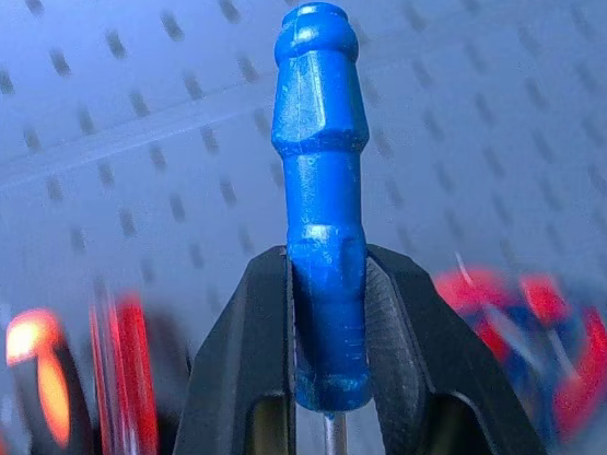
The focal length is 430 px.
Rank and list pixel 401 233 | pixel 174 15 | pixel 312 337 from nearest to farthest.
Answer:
pixel 312 337
pixel 174 15
pixel 401 233

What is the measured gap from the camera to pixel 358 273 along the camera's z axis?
9.2 cm

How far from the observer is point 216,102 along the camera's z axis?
0.641ft

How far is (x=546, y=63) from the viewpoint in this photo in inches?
8.05

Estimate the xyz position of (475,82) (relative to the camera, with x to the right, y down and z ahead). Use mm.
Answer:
(81, -69, 204)

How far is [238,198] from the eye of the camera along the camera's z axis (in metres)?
0.208

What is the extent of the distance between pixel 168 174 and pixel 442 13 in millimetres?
146

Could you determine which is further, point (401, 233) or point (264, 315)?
point (401, 233)

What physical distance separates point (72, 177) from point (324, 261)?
16.0 cm

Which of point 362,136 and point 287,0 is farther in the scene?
point 287,0

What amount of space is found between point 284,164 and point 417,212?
0.132m

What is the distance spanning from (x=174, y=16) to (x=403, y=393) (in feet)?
0.593

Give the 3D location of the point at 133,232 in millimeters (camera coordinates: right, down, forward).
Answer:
(-83, 2, 208)

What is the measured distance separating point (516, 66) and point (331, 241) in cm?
16.7

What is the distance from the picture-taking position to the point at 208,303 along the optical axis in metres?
0.221

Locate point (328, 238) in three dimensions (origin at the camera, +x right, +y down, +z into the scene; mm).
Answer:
(5, 2, 91)

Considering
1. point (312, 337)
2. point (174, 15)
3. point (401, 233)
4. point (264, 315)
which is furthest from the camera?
point (401, 233)

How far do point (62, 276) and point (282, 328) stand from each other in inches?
7.24

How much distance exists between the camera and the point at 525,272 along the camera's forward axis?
0.230 meters

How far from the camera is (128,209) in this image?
20.5cm

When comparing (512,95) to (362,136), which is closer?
(362,136)

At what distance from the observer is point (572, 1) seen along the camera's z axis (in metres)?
0.198

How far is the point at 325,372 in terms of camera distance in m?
0.091
